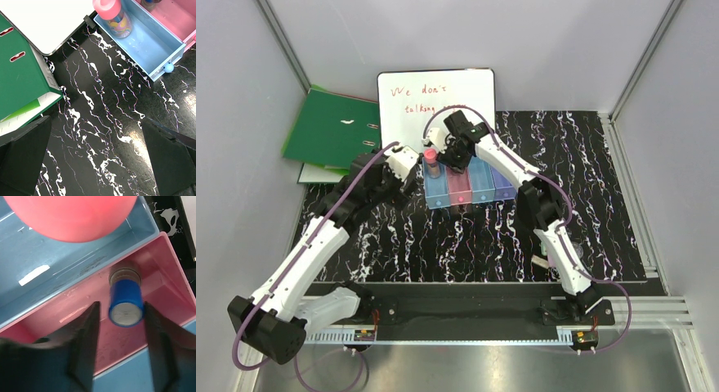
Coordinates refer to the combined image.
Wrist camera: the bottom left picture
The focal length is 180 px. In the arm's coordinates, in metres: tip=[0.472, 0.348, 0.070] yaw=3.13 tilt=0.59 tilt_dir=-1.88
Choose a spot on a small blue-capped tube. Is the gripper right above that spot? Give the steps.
Small blue-capped tube: pixel (126, 305)
Spot straight below the gripper: (121, 305)
Offset right in the picture ≈ -0.001 m
Offset up in the picture ≈ 0.011 m
Picture right, in the arm's axes = (cos(yaw), sin(yaw)) = (cos(3.13), sin(3.13)) = (-1.000, 0.012)
Picture up, in the arm's axes = (-sin(yaw), cos(yaw)) = (-0.012, -1.000)
Move = offset right × picture right + offset up × picture up = -0.001 × (-1.000, 0.012) + 0.011 × (-0.012, -1.000) = (0.001, -0.011) m
New position = tip + move = (0.472, 0.348) + (0.001, -0.011) = (0.473, 0.337) m
Distance to move = √(0.001² + (-0.011)²) = 0.011 m
Lined up (within 0.02 m)? 0.011 < 0.02, so yes
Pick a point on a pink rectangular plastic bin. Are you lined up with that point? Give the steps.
Pink rectangular plastic bin: pixel (172, 275)
Spot straight below the gripper: (121, 305)
Offset right in the picture ≈ 0.043 m
Offset up in the picture ≈ 0.023 m
Picture right, in the arm's axes = (cos(yaw), sin(yaw)) = (cos(3.13), sin(3.13)) = (-1.000, 0.012)
Picture up, in the arm's axes = (-sin(yaw), cos(yaw)) = (-0.012, -1.000)
Move = offset right × picture right + offset up × picture up = 0.043 × (-1.000, 0.012) + 0.023 × (-0.012, -1.000) = (-0.043, -0.022) m
New position = tip + move = (0.472, 0.348) + (-0.043, -0.022) = (0.429, 0.326) m
Distance to move = √((-0.043)² + (-0.022)²) = 0.048 m
Lined up (within 0.02 m)? 0.048 ≥ 0.02, so no
